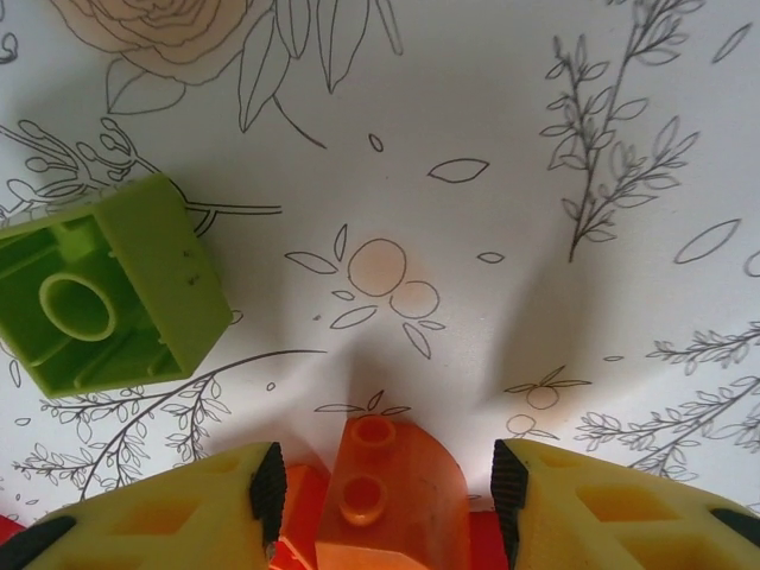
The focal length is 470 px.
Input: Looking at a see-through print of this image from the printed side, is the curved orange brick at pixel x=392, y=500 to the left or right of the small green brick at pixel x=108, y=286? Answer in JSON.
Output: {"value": "right"}
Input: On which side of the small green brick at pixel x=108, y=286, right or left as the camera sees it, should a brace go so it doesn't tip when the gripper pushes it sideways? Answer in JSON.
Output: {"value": "left"}
